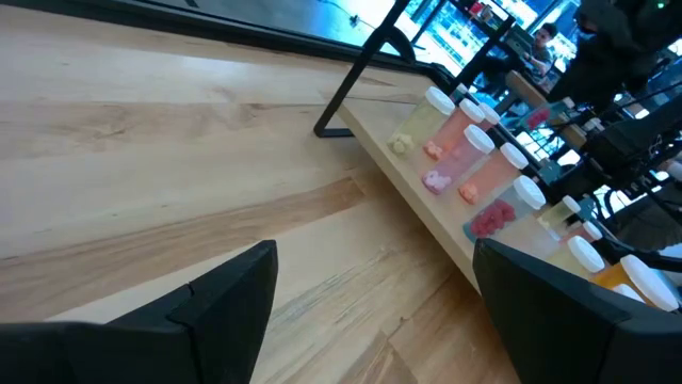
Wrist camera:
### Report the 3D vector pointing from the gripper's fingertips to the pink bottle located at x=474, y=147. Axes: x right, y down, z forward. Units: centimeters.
9.2, -5.6, 16.0

